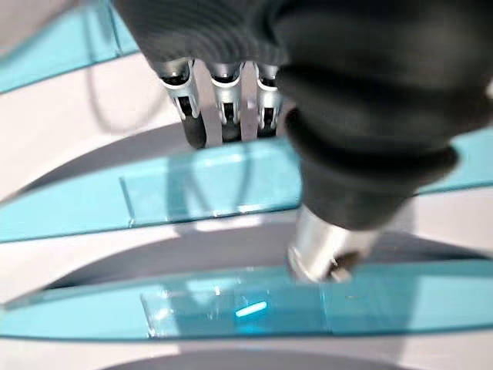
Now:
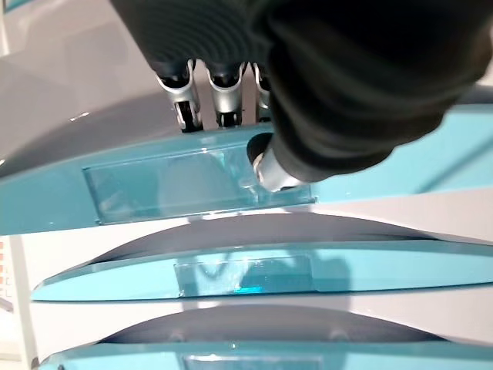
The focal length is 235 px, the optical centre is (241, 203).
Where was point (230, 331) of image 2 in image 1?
out of view
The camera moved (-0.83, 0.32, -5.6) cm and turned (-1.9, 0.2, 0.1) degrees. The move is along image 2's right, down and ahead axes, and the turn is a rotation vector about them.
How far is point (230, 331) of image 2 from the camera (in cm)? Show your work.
Match in image 1: out of view, so can't triangulate
Depth ≈ 15.7 cm
